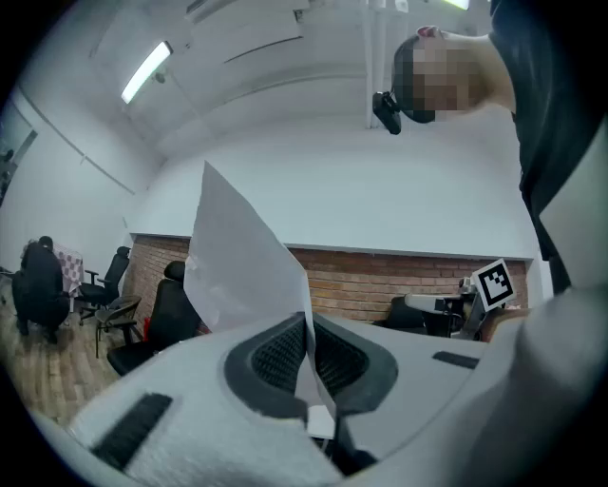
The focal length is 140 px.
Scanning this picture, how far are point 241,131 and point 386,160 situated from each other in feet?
6.547

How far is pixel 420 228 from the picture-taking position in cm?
78.3

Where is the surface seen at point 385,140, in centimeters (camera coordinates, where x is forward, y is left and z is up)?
(113.4, -82.4, 101.6)

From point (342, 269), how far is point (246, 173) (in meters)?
1.249

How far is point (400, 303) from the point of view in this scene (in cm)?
68.5

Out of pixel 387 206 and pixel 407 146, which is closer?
pixel 387 206

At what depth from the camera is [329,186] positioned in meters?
1.034

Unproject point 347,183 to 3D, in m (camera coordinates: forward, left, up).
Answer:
(1.017, -0.338, 0.448)

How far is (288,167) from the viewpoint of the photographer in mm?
1197

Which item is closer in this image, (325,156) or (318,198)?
(318,198)

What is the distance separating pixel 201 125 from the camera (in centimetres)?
160.7

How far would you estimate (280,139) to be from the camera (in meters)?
1.415

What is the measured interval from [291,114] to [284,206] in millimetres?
1548

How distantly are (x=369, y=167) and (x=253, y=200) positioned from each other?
3.274 ft

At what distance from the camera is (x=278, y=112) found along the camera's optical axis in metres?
1.534

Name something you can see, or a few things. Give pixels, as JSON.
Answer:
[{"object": "sheet", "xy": [242, 267]}]

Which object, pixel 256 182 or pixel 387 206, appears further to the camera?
pixel 256 182

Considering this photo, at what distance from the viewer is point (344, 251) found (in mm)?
978
